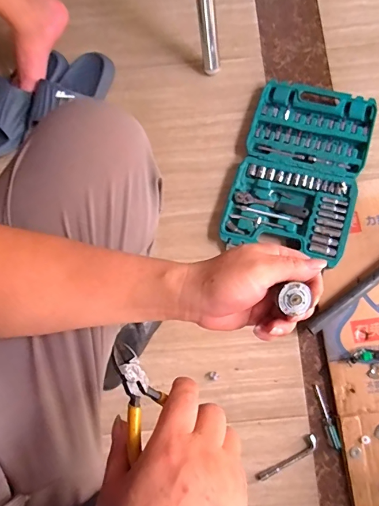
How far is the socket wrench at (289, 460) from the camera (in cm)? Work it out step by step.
Edge pixels: (258, 481), (316, 436)
True span across the view ≈ 13.2 cm
Span in pixels = sqrt((316 - 258)^2 + (481 - 436)^2) = 73 px
Focal length ≈ 370 px
Depth = focal length * true span / span in pixels = 370 * 13.2 / 73 = 66.9 cm
